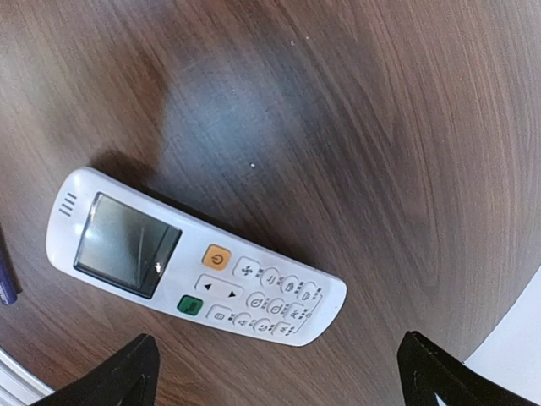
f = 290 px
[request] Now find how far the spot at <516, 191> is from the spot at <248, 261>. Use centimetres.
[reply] 29.3 centimetres
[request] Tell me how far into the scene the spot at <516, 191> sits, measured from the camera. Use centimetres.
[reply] 23.0 centimetres
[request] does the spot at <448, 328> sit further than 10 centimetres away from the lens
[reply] yes
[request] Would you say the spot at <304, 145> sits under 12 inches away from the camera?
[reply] yes
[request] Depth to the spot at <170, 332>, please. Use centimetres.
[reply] 14.0 centimetres
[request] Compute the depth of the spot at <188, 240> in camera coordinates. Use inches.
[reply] 4.2 inches
